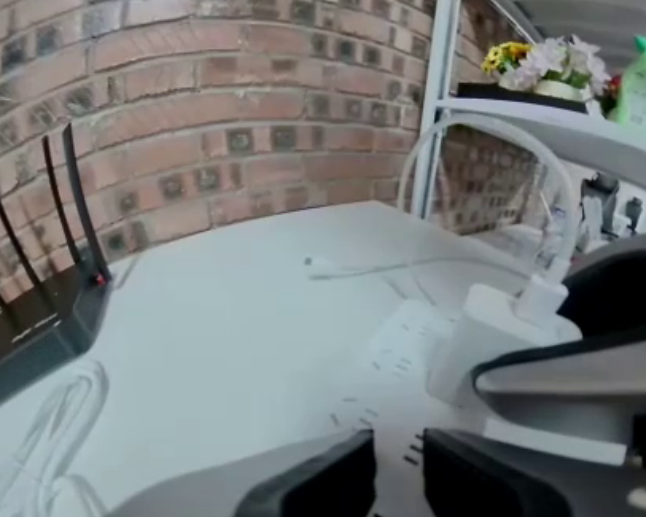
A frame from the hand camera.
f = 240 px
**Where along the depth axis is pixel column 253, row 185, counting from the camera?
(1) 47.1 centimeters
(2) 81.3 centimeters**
1

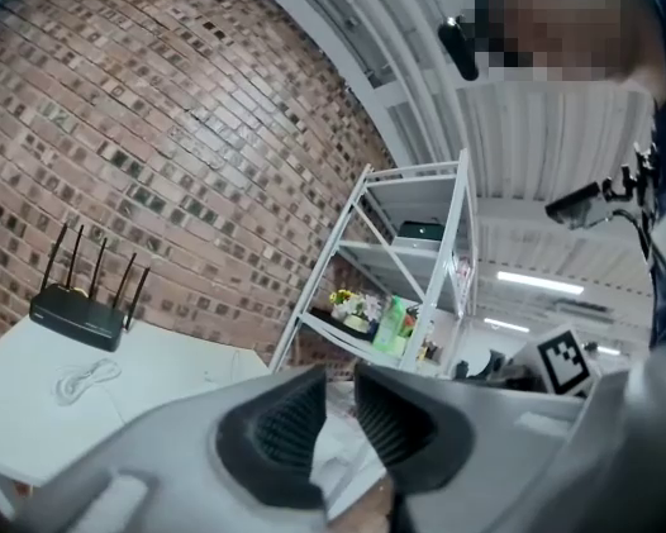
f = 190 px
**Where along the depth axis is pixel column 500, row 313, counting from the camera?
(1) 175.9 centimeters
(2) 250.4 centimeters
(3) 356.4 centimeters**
3

